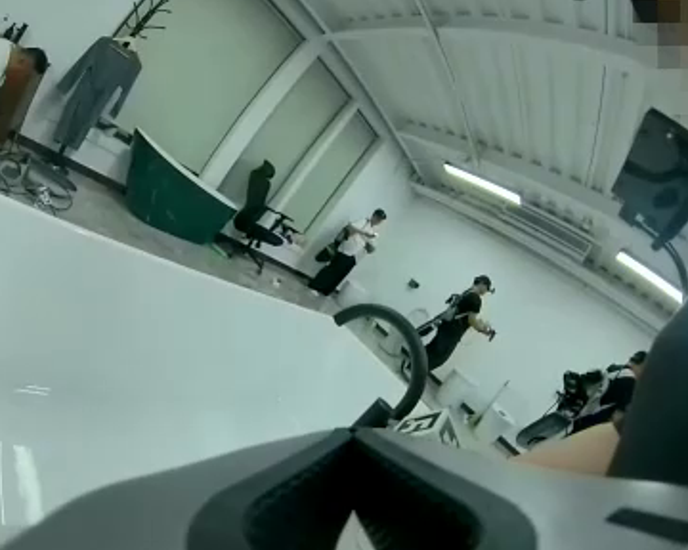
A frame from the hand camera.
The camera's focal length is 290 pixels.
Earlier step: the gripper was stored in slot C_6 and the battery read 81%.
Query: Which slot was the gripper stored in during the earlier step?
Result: Slot C_6
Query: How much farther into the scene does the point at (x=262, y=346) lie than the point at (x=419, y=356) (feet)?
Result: 2.2 ft
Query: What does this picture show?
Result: A tilted view over a white surface shows a white-walled room with several people, an office chair, a green tub-like object and a hanging grey garment, with dark gripper parts in front.
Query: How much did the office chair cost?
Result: The photo can't tell us the chair's price.
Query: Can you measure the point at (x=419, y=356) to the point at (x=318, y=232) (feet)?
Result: 12.9 ft
